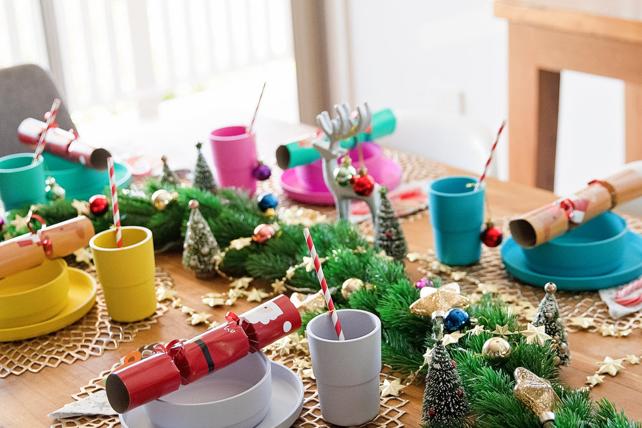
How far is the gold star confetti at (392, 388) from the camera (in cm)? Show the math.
Endpoints: (379, 386), (405, 386)
Physical size ≈ 2.7 cm
Size in the image = 405 - 379 = 26 px
Focal length ≈ 890 px
Distance = focal length · physical size / size in the image = 890 · 2.7 / 26 = 92.4 cm
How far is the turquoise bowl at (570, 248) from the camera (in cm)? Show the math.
Endpoints: (531, 269), (626, 225)
Physical size ≈ 13.3 cm
Size in the image = √((626 - 531)² + (269 - 225)²) = 105 px
Distance = focal length · physical size / size in the image = 890 · 13.3 / 105 = 112.7 cm
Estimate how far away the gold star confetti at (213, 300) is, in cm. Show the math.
Endpoints: (202, 302), (224, 297)
Physical size ≈ 2.9 cm
Size in the image = √((224 - 202)² + (302 - 297)²) = 23 px
Distance = focal length · physical size / size in the image = 890 · 2.9 / 23 = 112.2 cm
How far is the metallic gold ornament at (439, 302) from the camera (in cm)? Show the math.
Endpoints: (409, 307), (468, 298)
Physical size ≈ 6.6 cm
Size in the image = √((468 - 409)² + (307 - 298)²) = 60 px
Distance = focal length · physical size / size in the image = 890 · 6.6 / 60 = 97.9 cm
